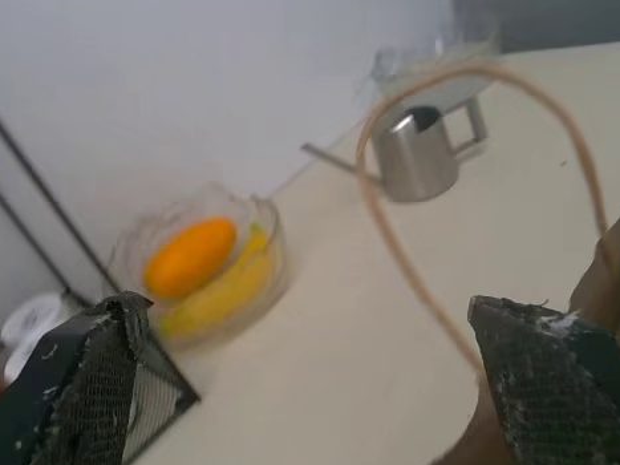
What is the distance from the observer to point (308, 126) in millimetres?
735

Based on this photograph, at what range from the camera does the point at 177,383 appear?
0.432 metres

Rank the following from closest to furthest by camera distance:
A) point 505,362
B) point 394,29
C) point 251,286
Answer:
point 505,362
point 251,286
point 394,29

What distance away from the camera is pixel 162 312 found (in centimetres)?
47.6

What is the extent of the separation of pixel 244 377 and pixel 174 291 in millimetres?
131

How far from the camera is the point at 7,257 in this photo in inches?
19.48

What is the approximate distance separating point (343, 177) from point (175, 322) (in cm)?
29.1

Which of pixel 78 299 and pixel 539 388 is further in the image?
pixel 78 299

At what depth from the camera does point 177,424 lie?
404 millimetres

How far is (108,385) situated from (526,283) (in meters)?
0.363

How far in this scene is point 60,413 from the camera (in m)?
0.060

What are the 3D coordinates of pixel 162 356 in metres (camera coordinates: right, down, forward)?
(-0.128, 0.108, 0.441)

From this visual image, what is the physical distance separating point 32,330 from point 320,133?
0.478 meters

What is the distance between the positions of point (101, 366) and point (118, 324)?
0.034 ft

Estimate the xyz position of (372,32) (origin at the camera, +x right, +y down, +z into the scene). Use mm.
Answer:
(88, -288, 786)

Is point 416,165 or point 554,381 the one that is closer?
point 554,381

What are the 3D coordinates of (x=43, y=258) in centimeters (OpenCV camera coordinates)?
(-27.6, 2.7, 51.9)

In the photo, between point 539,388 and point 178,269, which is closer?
point 539,388

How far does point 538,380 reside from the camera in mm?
81

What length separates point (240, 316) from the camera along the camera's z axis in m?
0.488

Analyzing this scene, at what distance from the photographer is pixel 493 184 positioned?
1.691 feet

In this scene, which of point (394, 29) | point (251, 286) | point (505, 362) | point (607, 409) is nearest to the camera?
point (607, 409)

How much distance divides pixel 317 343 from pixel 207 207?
0.743 feet
